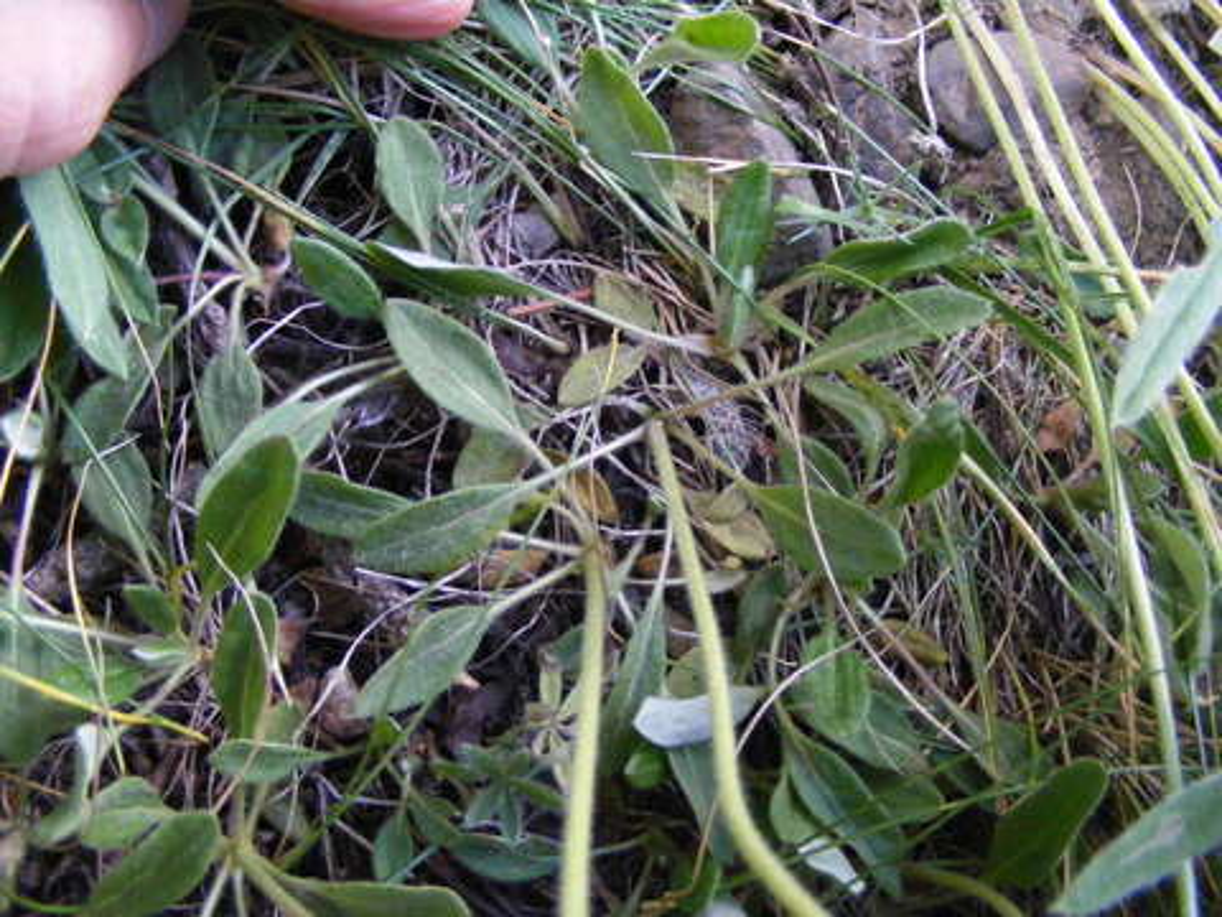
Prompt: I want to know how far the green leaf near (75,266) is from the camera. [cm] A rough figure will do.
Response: About 19cm.

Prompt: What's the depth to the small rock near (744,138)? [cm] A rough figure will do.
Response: About 21cm.

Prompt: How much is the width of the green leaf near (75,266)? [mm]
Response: About 6mm.

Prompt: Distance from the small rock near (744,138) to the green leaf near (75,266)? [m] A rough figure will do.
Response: About 0.08m.

